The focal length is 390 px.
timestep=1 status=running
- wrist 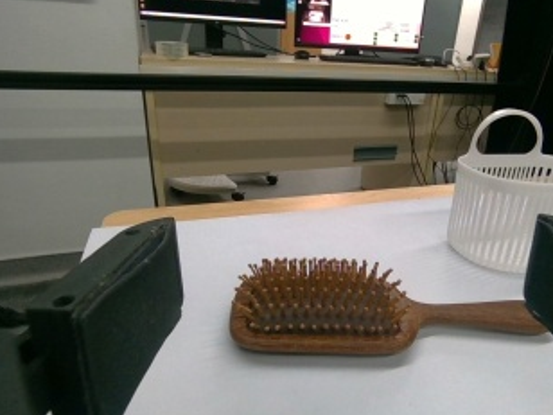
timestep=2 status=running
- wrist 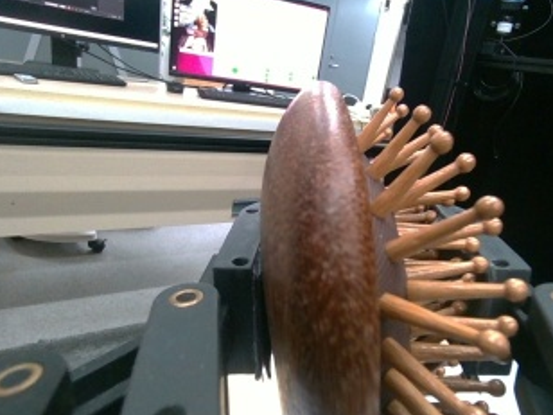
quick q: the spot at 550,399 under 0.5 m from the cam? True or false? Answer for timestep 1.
True.
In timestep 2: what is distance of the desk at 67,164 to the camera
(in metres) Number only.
1.163
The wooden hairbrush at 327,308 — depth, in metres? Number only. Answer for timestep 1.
0.263
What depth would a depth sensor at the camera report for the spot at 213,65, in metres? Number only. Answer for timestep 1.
1.332
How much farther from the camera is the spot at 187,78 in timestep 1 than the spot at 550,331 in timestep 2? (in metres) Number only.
1.015
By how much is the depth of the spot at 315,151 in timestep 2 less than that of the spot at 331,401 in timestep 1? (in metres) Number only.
0.150
